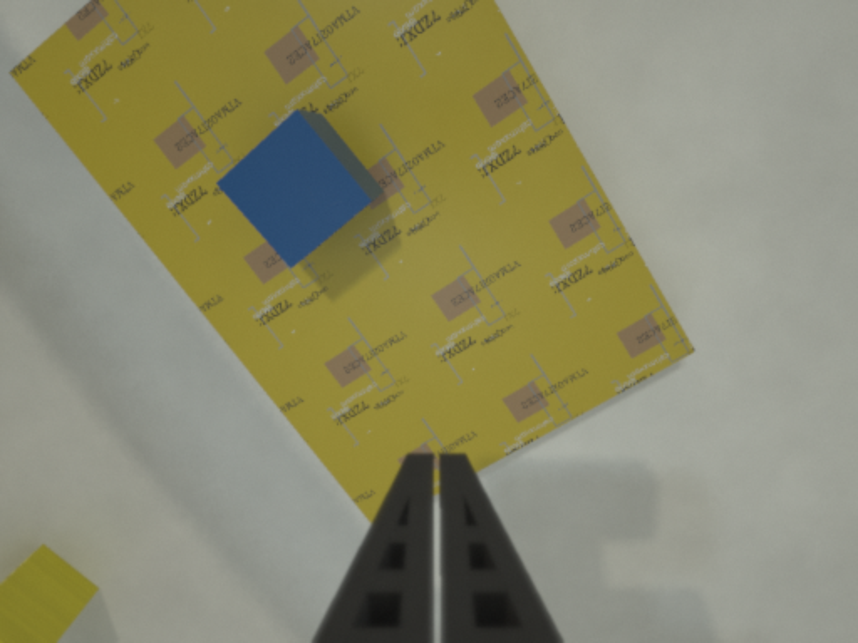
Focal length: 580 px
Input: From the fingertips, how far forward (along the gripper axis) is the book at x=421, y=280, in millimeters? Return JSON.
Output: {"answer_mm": 138}
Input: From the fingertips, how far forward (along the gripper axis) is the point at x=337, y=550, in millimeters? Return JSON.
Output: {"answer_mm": 169}
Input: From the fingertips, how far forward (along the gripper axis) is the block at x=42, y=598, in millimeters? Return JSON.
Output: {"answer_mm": 151}
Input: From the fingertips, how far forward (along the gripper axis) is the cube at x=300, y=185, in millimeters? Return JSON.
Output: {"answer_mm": 104}
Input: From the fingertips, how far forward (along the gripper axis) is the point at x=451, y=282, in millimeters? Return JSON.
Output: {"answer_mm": 138}
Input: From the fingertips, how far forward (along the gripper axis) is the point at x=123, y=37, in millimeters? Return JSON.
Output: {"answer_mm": 141}
